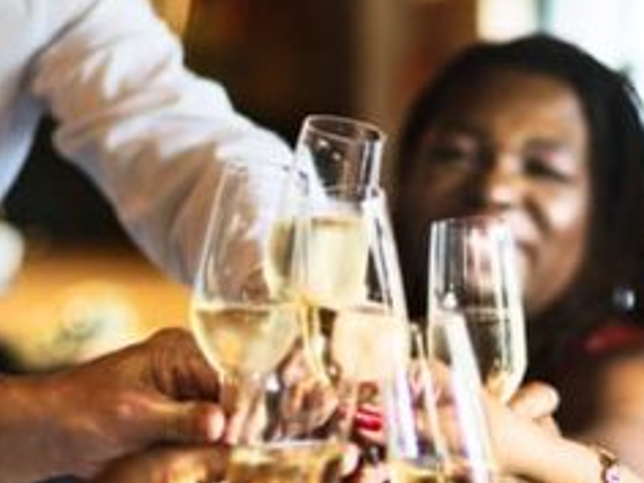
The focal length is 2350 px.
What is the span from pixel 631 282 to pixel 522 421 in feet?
3.49

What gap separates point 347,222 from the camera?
6.63ft

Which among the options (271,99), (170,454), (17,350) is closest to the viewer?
(170,454)

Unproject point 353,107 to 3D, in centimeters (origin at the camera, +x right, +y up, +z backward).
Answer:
(10, 42, -743)

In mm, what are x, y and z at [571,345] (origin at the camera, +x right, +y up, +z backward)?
(313, -130, -2943)

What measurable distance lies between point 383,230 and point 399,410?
379 millimetres

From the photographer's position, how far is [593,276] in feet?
10.1

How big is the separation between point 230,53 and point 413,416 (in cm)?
662

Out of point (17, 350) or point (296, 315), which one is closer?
point (296, 315)

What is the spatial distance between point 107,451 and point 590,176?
1.19 metres

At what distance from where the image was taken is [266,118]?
26.6 feet

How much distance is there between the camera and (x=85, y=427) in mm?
2074

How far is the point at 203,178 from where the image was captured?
261 cm

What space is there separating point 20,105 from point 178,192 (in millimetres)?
343

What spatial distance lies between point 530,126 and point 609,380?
48cm

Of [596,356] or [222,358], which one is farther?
[596,356]

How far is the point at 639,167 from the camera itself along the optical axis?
10.3ft

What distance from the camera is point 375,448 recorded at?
7.21ft

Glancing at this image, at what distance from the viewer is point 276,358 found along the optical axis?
1.85 metres

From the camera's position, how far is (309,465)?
5.53ft

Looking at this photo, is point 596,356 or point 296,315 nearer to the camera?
point 296,315

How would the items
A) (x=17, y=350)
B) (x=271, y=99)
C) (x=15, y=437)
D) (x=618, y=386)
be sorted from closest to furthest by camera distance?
1. (x=15, y=437)
2. (x=618, y=386)
3. (x=17, y=350)
4. (x=271, y=99)

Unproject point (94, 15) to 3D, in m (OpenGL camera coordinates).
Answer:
(-0.27, 0.27, -2.87)
